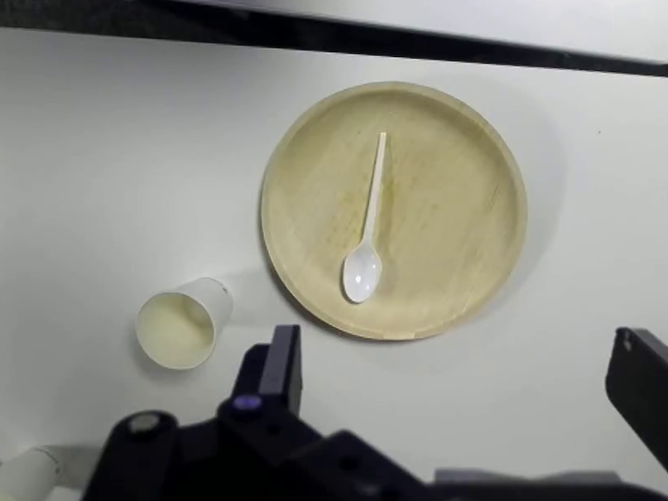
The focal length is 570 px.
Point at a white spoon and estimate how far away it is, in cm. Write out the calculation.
Position in the image: (362, 272)
Opposite edges: (355, 303), (385, 150)
Size in the image = sqrt((385 - 355)^2 + (303 - 150)^2) = 156 px
True size ≈ 15.1 cm
Depth = focal length * true size / size in the image = 570 * 15.1 / 156 = 55.2 cm
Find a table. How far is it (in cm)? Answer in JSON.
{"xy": [44, 178], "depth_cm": 59.3}
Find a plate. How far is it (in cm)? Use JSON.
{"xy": [457, 220], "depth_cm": 55.0}
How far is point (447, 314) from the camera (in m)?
0.563
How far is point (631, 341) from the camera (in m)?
0.152
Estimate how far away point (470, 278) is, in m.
0.558
